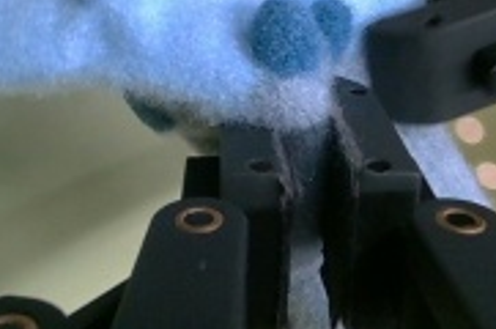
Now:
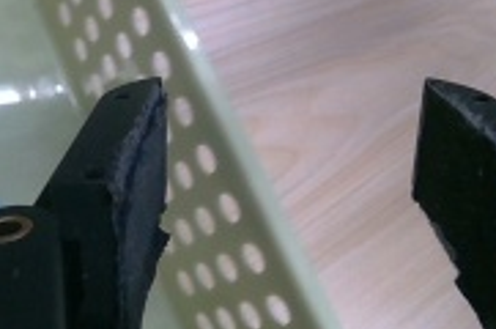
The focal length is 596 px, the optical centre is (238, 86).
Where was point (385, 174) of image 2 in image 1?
hidden
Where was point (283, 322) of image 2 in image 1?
hidden
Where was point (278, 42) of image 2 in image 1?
out of view
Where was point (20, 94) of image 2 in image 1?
out of view
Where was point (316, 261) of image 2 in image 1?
hidden
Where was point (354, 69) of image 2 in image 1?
out of view
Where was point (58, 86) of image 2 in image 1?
out of view
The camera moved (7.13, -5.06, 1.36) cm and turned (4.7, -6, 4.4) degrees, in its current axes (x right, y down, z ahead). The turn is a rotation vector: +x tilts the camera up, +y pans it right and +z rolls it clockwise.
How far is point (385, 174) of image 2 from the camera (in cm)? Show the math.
Same point in image 1: hidden, so can't triangulate
Depth by eye ≈ 28.2 cm
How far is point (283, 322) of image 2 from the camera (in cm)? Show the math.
Same point in image 1: hidden, so can't triangulate
Depth by eye ≈ 15.8 cm
